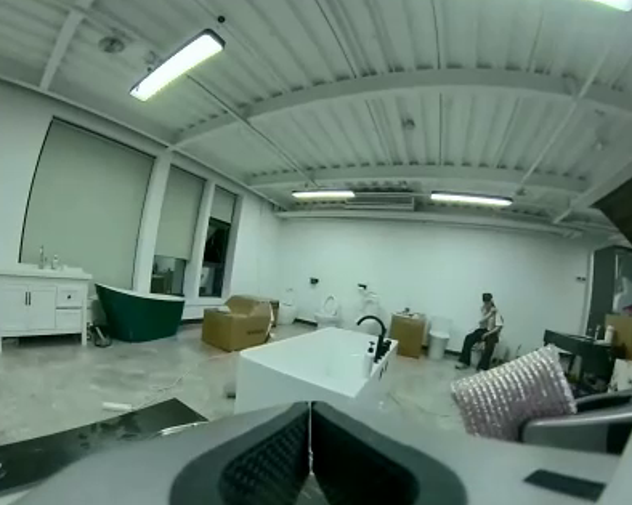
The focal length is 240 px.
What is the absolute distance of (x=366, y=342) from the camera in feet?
6.59

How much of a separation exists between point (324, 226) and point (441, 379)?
12.233 feet

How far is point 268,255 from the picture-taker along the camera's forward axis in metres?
5.39

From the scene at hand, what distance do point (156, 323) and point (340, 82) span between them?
3.29 m

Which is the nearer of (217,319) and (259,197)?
(217,319)

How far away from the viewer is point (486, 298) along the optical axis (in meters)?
3.34

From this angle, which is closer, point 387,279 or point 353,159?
point 353,159

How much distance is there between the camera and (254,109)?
245.1 centimetres

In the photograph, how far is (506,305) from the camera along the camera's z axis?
3575mm

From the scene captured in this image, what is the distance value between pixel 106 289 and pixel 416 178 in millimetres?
4139

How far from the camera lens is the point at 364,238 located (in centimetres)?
491.1

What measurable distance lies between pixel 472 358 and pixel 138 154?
19.311ft

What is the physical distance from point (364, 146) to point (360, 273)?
99.10 inches

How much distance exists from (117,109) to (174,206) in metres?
1.60

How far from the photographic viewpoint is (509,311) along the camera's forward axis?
11.574 ft

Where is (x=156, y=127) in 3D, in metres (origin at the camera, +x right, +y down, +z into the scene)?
(-2.103, -1.742, 2.768)

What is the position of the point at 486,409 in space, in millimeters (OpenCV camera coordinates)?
(123, 107, 129)

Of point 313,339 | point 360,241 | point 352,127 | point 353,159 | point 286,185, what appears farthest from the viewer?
point 360,241

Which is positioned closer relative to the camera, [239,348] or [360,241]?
[239,348]

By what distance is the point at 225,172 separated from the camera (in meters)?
4.00

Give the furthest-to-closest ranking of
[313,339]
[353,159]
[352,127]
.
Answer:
[353,159], [352,127], [313,339]

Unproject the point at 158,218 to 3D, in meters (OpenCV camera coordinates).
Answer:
(-2.272, -0.539, 3.149)

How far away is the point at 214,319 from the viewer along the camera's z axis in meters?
2.85
